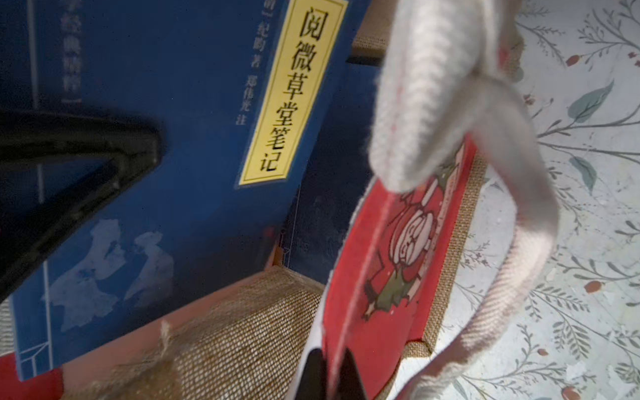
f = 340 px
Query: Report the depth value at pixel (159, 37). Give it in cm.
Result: about 10.7 centimetres
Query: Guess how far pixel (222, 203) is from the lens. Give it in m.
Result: about 0.168 metres
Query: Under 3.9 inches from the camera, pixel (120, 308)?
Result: no
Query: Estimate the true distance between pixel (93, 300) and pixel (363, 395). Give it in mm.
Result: about 130 millimetres
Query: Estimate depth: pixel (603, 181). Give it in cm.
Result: about 22.8 centimetres
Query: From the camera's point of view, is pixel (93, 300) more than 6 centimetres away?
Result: yes
